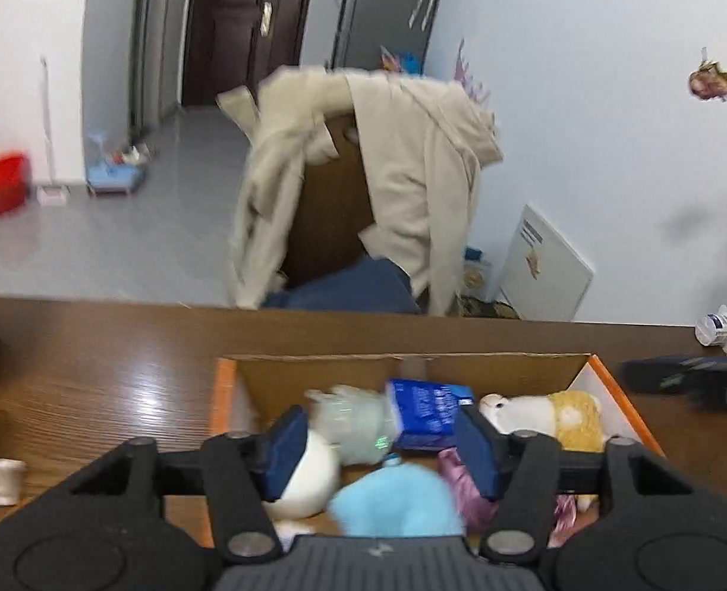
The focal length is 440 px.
**Could you estimate how far the coat-draped chair seen at column 378, row 176 is from the camera, in cm?**
91.0

**Could you estimate how far the open cardboard box seen at column 502, row 367 is from the camera, in cm?**
37.1

**Could you estimate how far the point at column 143, row 499 is from the camera, in cm?**
7.0

**Could you estimate how far the point at column 79, row 499 is from the camera, in cm?**
6.2

**Could you estimate how far the brown table seen at column 87, row 361 is from the camera, in cm?**
36.4

**Could you estimate how far the point at column 553, row 213 is from the camera, in cm?**
124.0

**What's the 3D distance the point at column 553, row 213 to the open cardboard box seen at column 502, row 367, in cm?**
102.8

**farther from camera: the point at column 40, row 409 or the point at column 183, row 164?**
point at column 183, row 164

